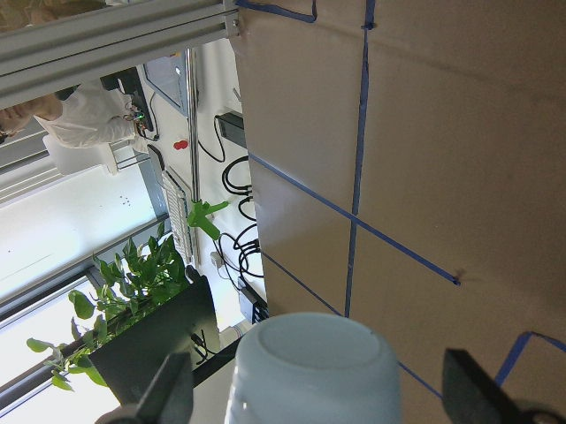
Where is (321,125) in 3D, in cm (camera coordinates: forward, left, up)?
(52.8, -4.7, 11.1)

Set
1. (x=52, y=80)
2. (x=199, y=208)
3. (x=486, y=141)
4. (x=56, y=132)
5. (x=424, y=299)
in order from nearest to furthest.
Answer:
(x=486, y=141) < (x=52, y=80) < (x=424, y=299) < (x=199, y=208) < (x=56, y=132)

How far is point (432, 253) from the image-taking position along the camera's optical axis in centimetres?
48.6

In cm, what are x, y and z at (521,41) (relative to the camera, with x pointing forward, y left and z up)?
(30.9, -17.9, 13.0)

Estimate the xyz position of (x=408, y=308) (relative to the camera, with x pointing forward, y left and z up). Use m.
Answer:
(0.573, -0.172, -0.135)

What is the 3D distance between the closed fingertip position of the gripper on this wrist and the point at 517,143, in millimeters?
288

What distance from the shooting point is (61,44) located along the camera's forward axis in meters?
0.415

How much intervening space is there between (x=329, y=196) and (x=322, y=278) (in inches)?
7.52

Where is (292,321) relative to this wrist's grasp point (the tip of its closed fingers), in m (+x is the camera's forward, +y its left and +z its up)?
(0.000, 0.009, 0.015)

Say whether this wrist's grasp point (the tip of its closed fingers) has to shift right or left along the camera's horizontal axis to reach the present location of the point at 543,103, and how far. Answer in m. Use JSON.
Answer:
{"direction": "right", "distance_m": 0.189}

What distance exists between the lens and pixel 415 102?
405 mm

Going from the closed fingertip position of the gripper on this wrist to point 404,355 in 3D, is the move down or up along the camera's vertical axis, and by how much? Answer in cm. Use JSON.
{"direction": "down", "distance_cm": 16.5}

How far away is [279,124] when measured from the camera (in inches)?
23.48

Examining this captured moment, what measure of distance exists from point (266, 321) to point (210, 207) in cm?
87.9

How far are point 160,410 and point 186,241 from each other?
1.331m

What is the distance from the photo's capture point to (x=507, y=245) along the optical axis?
1.321 feet

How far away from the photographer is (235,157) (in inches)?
35.76

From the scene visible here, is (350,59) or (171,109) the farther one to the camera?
(171,109)

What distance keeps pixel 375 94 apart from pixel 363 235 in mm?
206

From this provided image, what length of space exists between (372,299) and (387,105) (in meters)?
0.316

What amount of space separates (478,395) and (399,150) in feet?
1.177

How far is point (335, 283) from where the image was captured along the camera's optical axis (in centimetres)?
69.2

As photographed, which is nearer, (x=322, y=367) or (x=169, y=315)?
(x=322, y=367)

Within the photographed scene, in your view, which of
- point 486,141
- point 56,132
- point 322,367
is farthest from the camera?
point 56,132

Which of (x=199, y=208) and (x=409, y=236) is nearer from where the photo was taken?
(x=409, y=236)

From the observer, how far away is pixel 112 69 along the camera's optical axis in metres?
0.458

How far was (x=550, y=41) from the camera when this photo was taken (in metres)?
0.294
